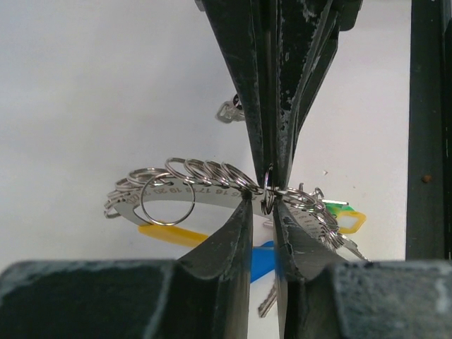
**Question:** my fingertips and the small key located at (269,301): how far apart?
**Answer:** ~11.7 centimeters

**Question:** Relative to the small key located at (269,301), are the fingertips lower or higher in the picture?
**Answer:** higher

